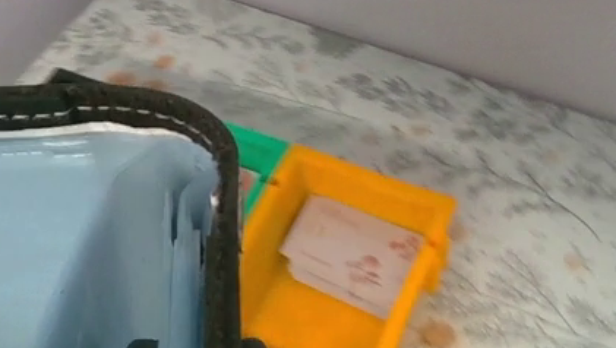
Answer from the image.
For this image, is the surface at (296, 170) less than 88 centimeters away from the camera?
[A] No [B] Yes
[B]
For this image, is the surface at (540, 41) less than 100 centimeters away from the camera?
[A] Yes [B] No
[A]
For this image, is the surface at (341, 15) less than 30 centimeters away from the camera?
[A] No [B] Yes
[A]
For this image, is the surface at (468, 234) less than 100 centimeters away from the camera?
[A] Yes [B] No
[A]
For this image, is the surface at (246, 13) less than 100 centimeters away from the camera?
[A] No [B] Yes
[B]
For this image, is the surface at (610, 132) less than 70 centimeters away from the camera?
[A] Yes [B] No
[A]
